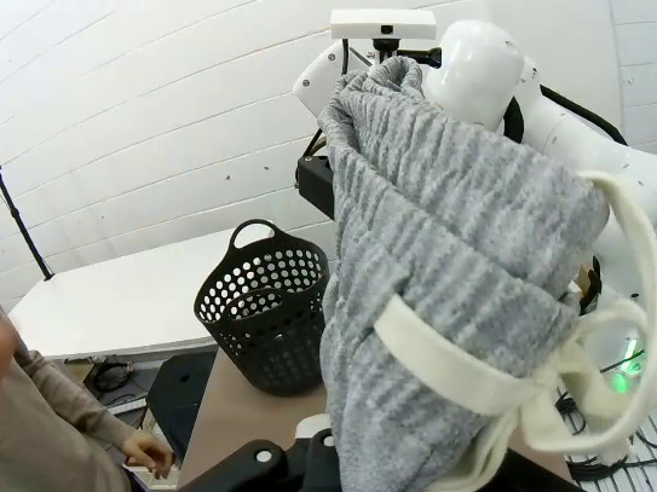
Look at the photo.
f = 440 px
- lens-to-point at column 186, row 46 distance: 1.61 metres
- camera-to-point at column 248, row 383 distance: 0.79 metres
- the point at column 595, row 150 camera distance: 0.67 metres
